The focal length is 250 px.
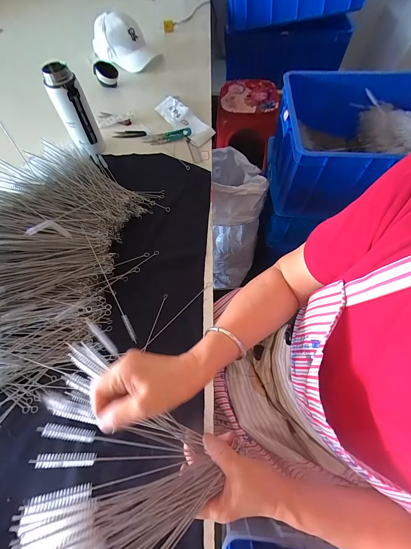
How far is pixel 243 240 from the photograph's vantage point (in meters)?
0.980

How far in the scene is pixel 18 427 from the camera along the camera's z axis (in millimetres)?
395

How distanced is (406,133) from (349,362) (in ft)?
2.711

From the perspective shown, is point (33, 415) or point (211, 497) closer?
point (211, 497)

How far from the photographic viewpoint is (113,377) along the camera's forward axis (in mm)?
251

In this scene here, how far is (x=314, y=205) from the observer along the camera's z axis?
0.781 metres

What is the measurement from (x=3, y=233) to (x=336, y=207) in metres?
0.856

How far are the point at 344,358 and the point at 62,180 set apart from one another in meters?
0.629

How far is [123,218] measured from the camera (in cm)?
55.4

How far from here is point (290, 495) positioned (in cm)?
28.5

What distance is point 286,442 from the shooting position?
0.409 m

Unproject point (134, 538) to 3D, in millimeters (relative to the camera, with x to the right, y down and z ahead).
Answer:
(-69, 254, 241)

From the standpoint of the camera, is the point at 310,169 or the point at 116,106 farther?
the point at 116,106

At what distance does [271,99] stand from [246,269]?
2.906 feet

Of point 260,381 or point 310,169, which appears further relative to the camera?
point 310,169

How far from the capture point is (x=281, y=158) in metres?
0.822

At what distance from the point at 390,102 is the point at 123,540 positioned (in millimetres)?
1201

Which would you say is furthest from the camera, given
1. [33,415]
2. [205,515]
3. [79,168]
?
[79,168]

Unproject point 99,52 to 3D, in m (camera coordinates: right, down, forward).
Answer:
(-0.408, -0.855, 0.963)

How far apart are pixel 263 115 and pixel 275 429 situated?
1.342 metres

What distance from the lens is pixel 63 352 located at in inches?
17.09

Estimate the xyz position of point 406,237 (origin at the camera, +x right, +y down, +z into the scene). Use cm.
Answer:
(16.4, -3.0, 20.4)

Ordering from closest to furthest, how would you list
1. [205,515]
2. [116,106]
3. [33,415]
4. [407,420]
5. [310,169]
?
[407,420]
[205,515]
[33,415]
[310,169]
[116,106]
